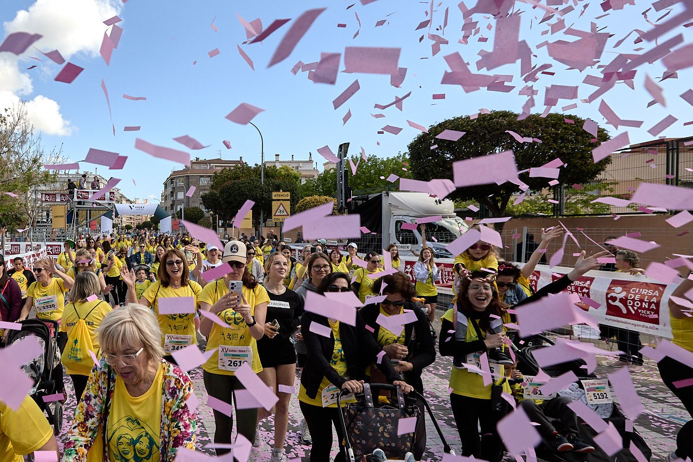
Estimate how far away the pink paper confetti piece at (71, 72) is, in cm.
210.7
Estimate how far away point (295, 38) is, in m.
1.74
